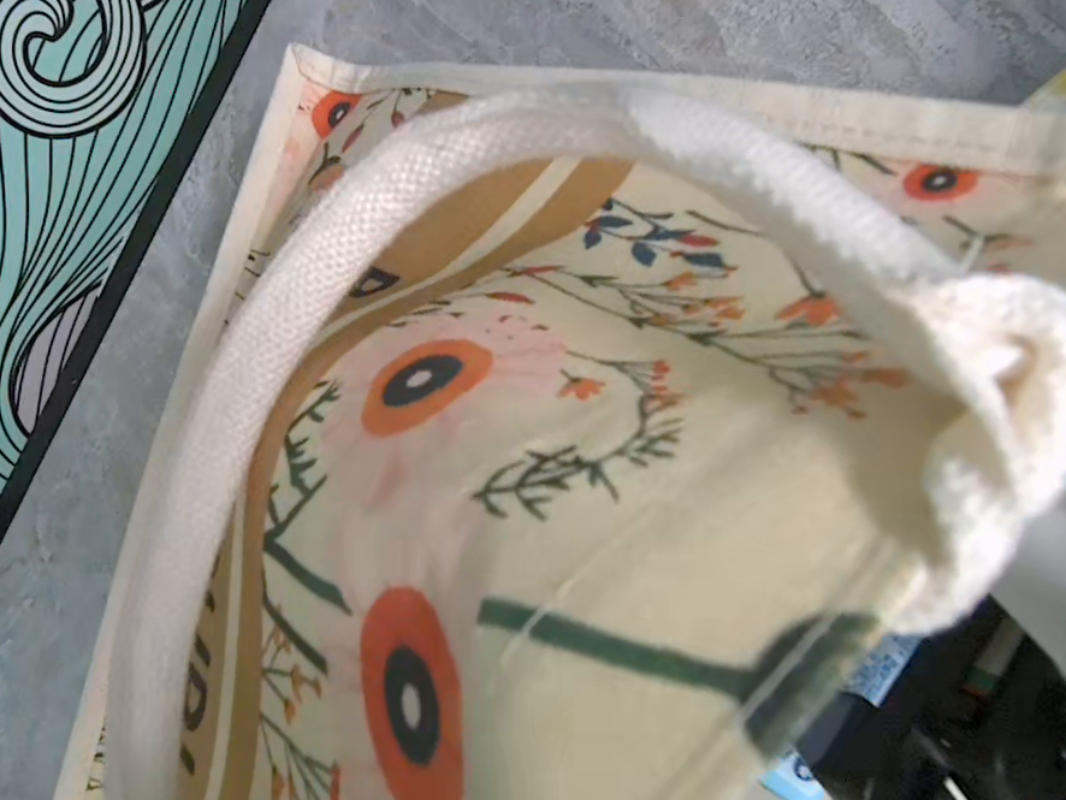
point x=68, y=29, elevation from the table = 76 millimeters.
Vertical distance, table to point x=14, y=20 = 103 millimeters.
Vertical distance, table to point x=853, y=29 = 0 millimeters.
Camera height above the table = 382 millimeters.
